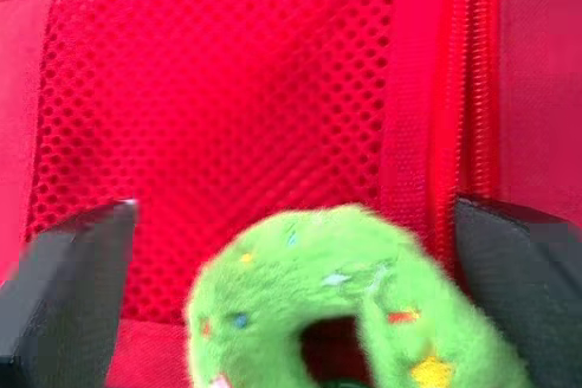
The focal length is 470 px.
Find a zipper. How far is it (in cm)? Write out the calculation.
Location: (463, 166)
Opposite edges: (435, 77), (496, 79)
Apparent span = √((496 - 435)² + (79 - 77)²) = 61 px
True span ≈ 1.3 cm
Depth = focal length × true span / apparent span = 470 × 1.3 / 61 = 10.0 cm
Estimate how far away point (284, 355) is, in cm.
8.4
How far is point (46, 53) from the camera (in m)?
0.136
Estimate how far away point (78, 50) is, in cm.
13.2
